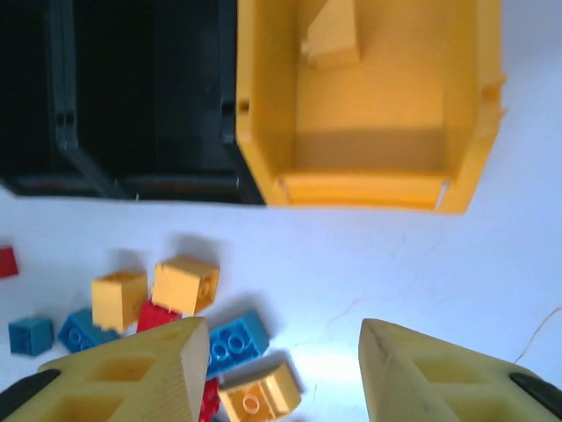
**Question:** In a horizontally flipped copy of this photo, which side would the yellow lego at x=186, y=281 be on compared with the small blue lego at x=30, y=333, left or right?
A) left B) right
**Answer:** A

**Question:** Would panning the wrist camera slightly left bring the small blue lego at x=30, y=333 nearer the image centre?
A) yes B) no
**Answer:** A

